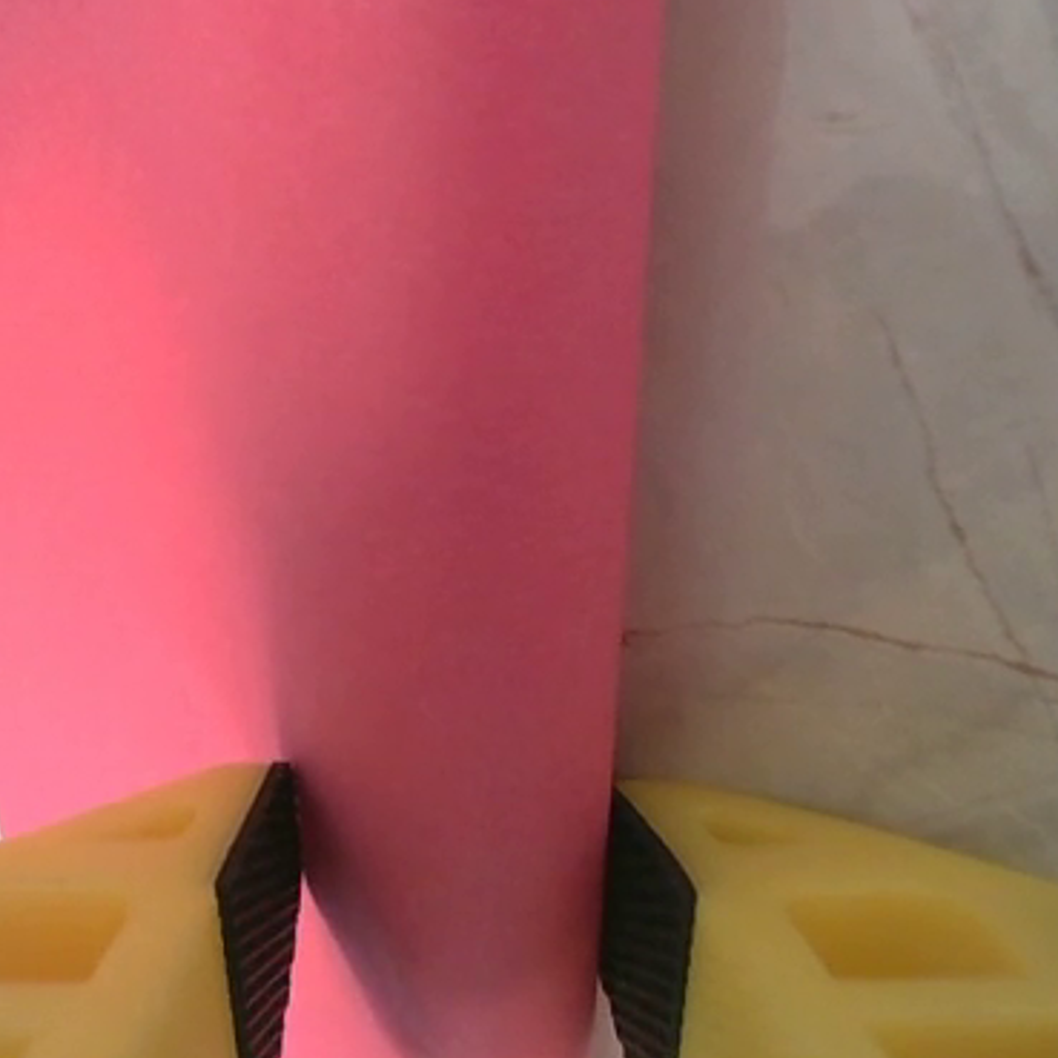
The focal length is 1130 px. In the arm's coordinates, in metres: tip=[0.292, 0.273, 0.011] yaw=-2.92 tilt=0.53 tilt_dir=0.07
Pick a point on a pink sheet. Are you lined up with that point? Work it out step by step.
Pink sheet: pixel (239, 15)
Going straight down, the gripper lands at: (457, 818)
Gap right in the image: about -0.016 m
Gap up in the image: about 0.063 m
Image right, in the arm's axes = (cos(yaw), sin(yaw)) = (cos(-2.92), sin(-2.92)) = (-0.976, -0.220)
Image up, in the arm's axes = (-sin(yaw), cos(yaw)) = (0.220, -0.976)
Move = gap right * image right + gap up * image up = -0.016 * (-0.976, -0.220) + 0.063 * (0.220, -0.976) = (0.029, -0.058) m
Goal = tip + move = (0.292, 0.273) + (0.029, -0.058) = (0.321, 0.215) m
Length of the move = sqrt(0.029^2 + (-0.058)^2) = 0.065 m
Lined up (within 0.02 m)? 0.065 >= 0.02, so no
